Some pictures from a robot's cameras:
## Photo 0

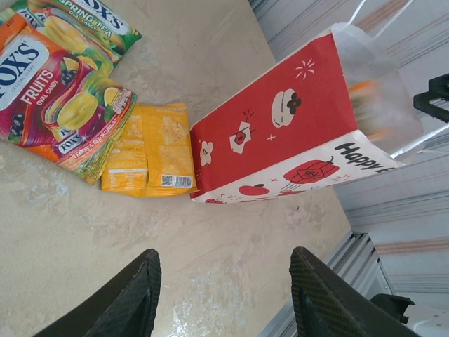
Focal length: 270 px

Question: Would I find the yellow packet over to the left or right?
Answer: left

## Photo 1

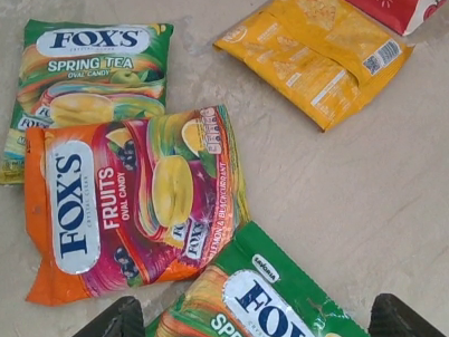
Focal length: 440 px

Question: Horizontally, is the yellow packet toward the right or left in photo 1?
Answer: right

